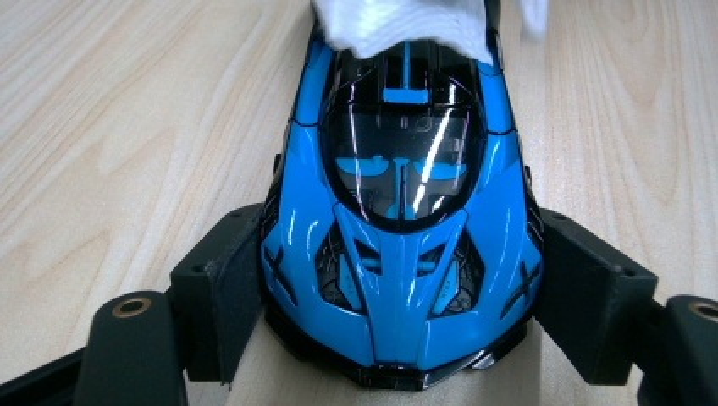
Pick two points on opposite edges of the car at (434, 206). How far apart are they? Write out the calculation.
True size: about 6.1 cm
Endpoints: (265, 206), (537, 206)
Size in pixels = 537 - 265 = 272 px
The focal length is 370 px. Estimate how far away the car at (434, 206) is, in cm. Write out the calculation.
Distance = focal length * true size / size in pixels = 370 * 6.1 / 272 = 8.3 cm
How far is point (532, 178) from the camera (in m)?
0.121
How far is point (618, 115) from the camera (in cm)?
13.4
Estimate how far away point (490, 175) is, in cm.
8.1
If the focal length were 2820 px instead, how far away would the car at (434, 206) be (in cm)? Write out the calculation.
Distance = focal length * true size / size in pixels = 2820 * 6.1 / 272 = 63.2 cm
